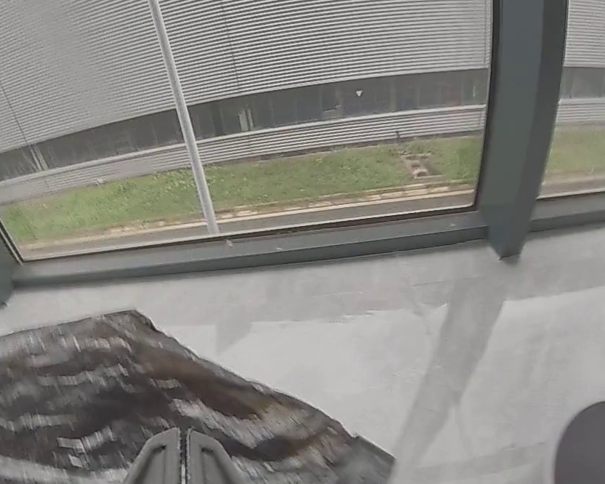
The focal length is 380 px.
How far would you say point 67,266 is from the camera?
35.07 inches

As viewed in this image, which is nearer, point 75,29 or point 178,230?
point 75,29

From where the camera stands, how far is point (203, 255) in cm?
91.7

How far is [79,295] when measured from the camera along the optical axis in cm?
88.4

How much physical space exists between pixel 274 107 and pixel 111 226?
19.98 inches

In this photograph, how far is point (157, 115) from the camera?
2.423ft

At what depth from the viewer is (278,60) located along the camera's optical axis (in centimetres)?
72.7

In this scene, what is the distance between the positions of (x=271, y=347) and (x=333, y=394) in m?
0.165

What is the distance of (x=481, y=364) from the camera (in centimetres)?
74.5

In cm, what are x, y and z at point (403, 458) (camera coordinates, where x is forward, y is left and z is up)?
(61.1, -18.9, -36.1)

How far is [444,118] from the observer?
2.840 feet

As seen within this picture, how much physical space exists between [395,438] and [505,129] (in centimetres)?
66.4

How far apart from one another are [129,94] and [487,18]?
2.574 ft

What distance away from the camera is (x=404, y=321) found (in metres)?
0.835

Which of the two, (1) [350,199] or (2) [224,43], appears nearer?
(2) [224,43]

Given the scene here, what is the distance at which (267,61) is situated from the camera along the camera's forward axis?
72.4 centimetres

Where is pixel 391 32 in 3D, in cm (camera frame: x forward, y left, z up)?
(73.3, -20.0, 41.7)

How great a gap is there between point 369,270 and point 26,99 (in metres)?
0.901

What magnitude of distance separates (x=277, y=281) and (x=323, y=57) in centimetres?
51.7

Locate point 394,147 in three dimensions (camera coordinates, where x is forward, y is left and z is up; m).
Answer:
(0.891, -0.217, 0.214)

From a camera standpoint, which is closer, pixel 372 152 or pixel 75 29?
pixel 75 29
